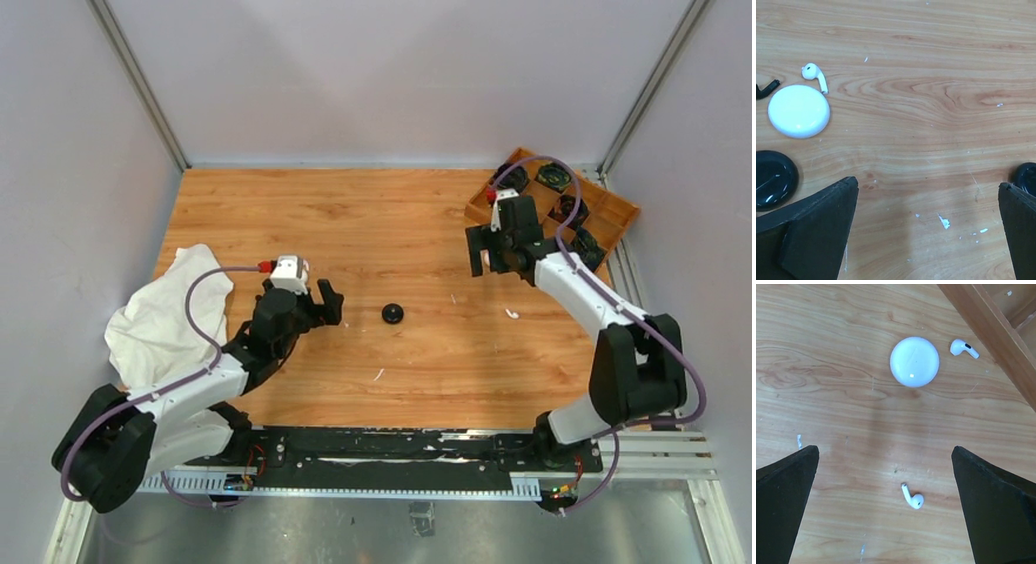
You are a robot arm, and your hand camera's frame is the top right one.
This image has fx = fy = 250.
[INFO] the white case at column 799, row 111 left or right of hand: Left.
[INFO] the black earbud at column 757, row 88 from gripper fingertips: 18.3 cm.
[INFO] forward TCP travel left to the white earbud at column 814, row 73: 13.0 cm.
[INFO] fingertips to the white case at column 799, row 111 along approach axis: 8.2 cm.
